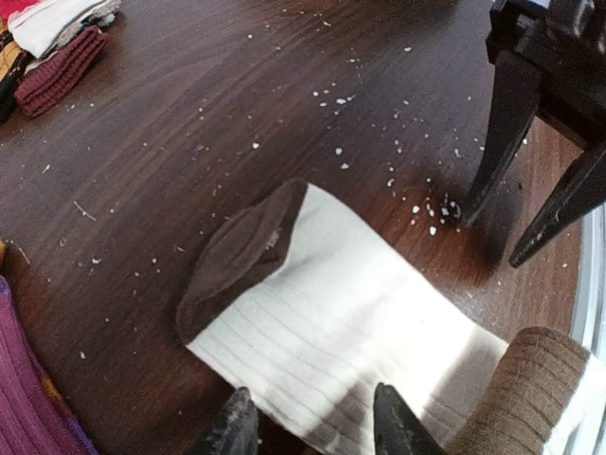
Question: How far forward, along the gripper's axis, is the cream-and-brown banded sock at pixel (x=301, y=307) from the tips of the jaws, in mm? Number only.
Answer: 24

